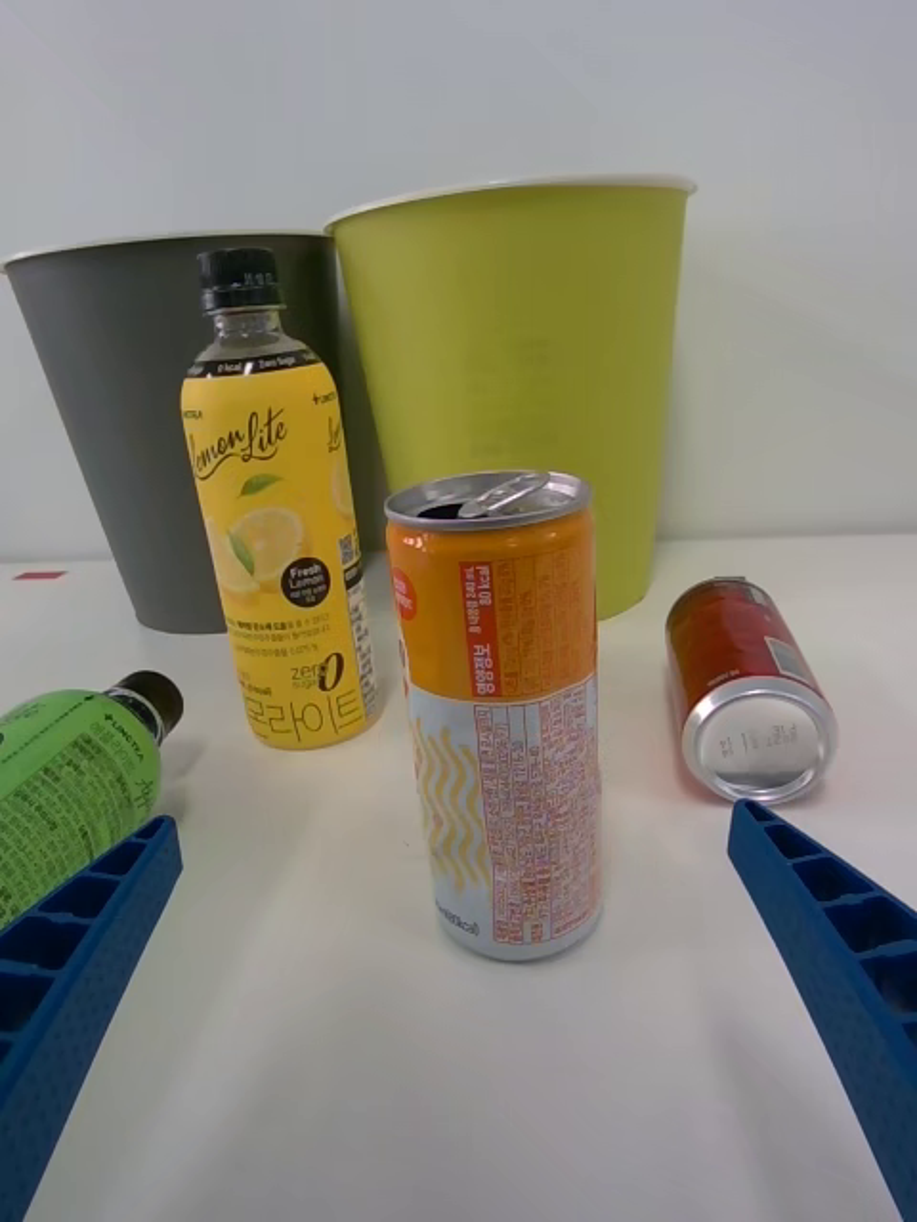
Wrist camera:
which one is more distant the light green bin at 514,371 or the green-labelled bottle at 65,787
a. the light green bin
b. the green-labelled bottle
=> a.
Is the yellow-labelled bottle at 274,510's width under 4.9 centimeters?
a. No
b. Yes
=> a.
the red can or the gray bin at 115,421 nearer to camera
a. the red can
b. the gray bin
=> a.
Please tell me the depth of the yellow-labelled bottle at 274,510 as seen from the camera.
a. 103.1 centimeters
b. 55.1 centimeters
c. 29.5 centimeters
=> c.
